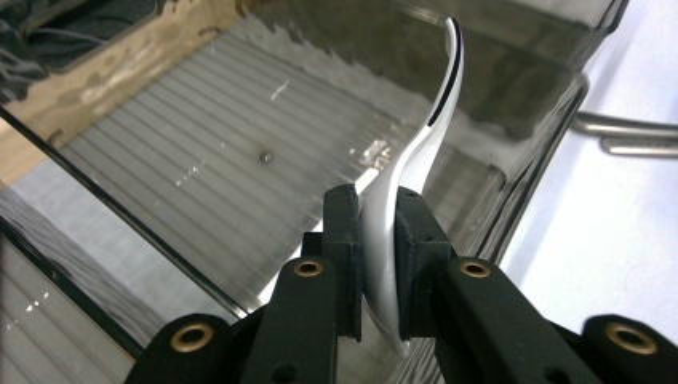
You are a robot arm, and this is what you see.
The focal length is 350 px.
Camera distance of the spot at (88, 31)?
In camera coordinates, the spot at (88, 31) has a depth of 21.3cm.
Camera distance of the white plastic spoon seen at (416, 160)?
In camera coordinates, the white plastic spoon seen at (416, 160) has a depth of 12.5cm.
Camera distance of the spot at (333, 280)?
In camera coordinates, the spot at (333, 280) has a depth of 6.9cm.
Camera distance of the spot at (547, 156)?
In camera coordinates, the spot at (547, 156) has a depth of 12.4cm.
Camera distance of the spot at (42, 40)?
In camera coordinates, the spot at (42, 40) has a depth of 19.7cm.
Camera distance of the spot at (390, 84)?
In camera coordinates, the spot at (390, 84) has a depth of 22.4cm.
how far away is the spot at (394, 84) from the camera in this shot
Seen from the camera, the spot at (394, 84) lies at a depth of 22.2cm.
